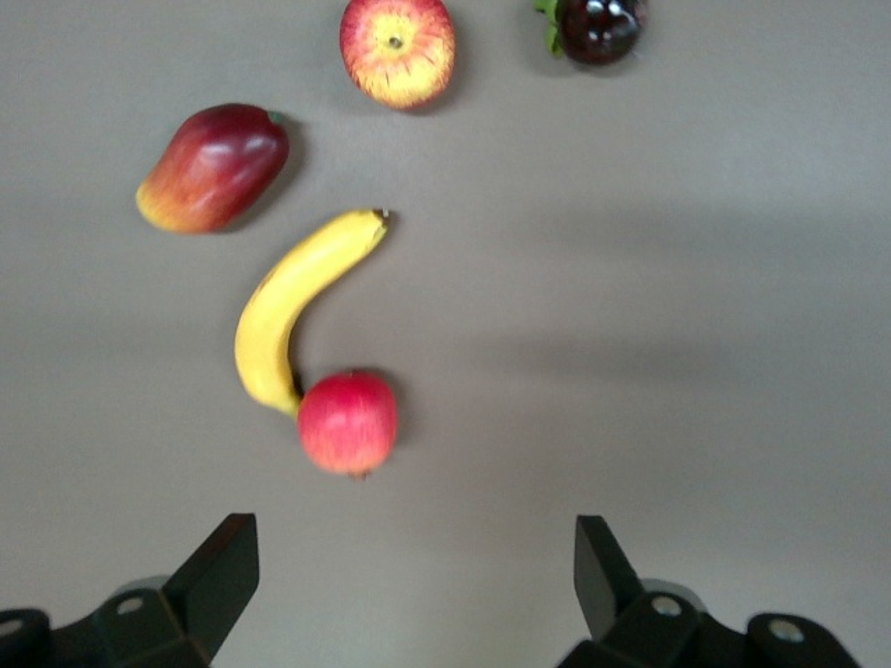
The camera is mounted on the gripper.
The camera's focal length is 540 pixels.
The distance from the camera to the dark purple round fruit is 33cm.
The side of the gripper that the red pomegranate is on is the left.
Looking down the gripper's axis, the fingertips are behind the yellow banana by 25cm.
